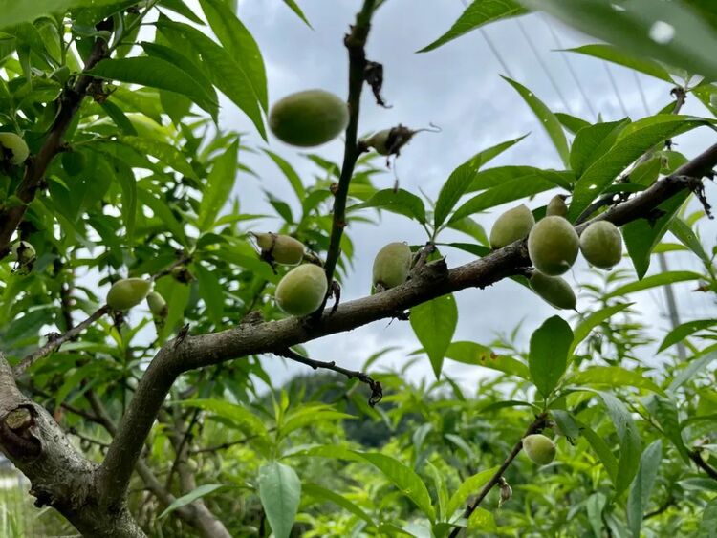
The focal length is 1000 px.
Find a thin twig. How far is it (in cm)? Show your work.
Position in the image: (339, 370)
Edges: (273, 352), (382, 392)
Span in pixels = √((382 - 273)² + (392 - 352)²) = 116 px
True span ≈ 5.3 cm
Distance from the camera = focal length × true span / span in pixels = 1000 × 5.3 / 116 = 45.7 cm
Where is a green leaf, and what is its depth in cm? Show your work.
Position in the image: (626, 155)
Edges: (568, 211), (690, 116)
Span in pixels = √((690 - 568)² + (211 - 116)²) = 155 px
True span ≈ 7.0 cm
Distance from the camera = focal length × true span / span in pixels = 1000 × 7.0 / 155 = 45.2 cm
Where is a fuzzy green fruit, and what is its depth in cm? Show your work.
Position in the image: (309, 118)
Edges: (269, 123), (348, 113)
Span in pixels = √((348 - 269)² + (123 - 113)²) = 80 px
True span ≈ 3.0 cm
Distance from the camera = focal length × true span / span in pixels = 1000 × 3.0 / 80 = 37.5 cm
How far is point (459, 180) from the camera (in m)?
0.481
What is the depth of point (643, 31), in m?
0.246
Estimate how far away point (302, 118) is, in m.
0.372
